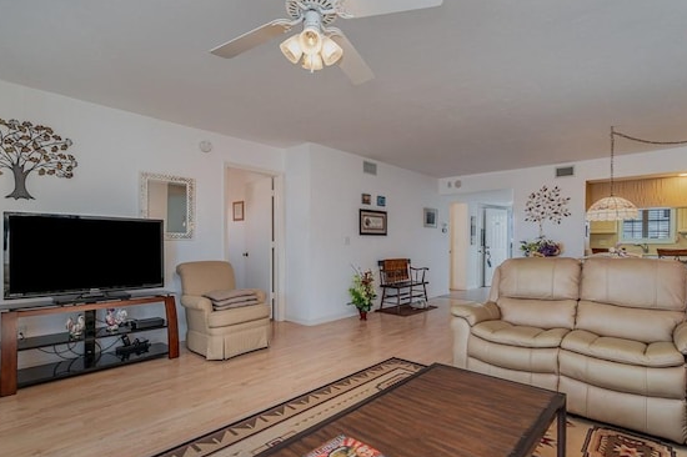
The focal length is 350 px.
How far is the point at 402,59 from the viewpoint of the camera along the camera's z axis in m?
2.61

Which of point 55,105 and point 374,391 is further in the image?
point 55,105

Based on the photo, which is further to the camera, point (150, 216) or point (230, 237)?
point (230, 237)

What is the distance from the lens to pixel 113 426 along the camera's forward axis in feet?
7.52

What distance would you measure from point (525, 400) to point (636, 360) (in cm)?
99

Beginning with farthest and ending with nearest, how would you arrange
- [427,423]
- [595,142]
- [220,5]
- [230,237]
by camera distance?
[230,237], [595,142], [220,5], [427,423]

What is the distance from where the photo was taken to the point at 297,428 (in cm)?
218

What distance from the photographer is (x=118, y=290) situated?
3476 mm

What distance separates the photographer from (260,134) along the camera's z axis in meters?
4.55

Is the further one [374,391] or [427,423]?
[374,391]

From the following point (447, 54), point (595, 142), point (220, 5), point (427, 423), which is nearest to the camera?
point (427, 423)

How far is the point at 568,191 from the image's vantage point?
5.73 meters

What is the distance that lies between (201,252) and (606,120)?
4.92 metres

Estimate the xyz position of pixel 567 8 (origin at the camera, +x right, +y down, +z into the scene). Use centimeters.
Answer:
(130, -127, 198)

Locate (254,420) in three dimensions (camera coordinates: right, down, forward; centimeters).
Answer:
(-58, 126, 231)

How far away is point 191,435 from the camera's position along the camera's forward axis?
7.10 feet

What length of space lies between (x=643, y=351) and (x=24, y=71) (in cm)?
495

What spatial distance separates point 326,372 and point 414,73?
2.65 metres

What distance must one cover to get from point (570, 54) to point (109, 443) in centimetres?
394

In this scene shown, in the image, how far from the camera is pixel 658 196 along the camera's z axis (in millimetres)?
5839

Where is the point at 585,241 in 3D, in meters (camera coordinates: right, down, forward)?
(4.03, 0.22, 5.63)

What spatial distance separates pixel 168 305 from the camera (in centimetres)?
358

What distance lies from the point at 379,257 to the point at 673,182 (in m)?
5.19
